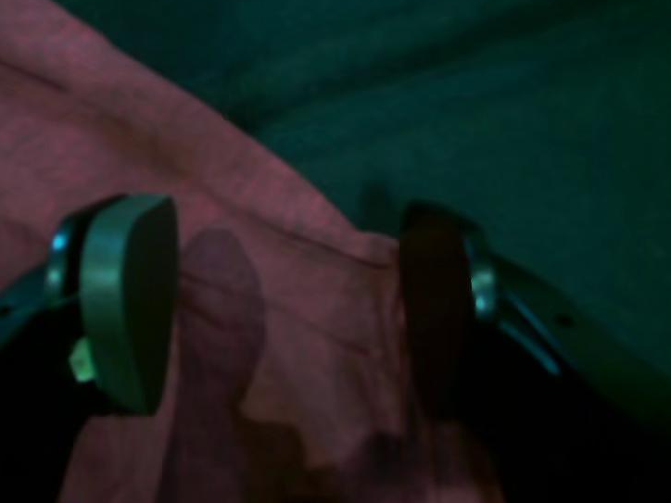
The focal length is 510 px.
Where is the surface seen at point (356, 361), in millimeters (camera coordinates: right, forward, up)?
(4, 118, -26)

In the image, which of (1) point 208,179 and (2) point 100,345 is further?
(1) point 208,179

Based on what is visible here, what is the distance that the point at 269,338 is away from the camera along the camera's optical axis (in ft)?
0.395

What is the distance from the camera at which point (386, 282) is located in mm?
119

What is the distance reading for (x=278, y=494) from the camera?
0.119 m

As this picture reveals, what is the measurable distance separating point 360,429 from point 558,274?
64 millimetres

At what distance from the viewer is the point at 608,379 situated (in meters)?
0.066

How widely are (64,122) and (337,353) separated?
0.312ft

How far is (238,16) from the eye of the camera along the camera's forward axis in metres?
0.144

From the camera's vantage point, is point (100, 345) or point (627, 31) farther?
point (627, 31)

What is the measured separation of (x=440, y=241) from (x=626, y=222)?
0.065 meters

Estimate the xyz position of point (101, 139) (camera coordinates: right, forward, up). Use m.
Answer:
(-0.062, 0.131, 0.030)

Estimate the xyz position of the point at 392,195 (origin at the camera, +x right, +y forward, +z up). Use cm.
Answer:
(1.4, 13.8, 1.4)

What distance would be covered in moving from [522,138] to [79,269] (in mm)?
112

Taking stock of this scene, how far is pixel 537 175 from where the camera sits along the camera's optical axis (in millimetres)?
137

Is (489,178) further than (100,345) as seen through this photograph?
Yes

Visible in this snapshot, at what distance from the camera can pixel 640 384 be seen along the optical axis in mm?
65

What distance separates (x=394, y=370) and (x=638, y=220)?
0.073m

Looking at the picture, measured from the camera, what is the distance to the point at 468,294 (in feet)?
0.280

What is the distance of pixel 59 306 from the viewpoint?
73 millimetres

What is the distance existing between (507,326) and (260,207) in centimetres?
6.7
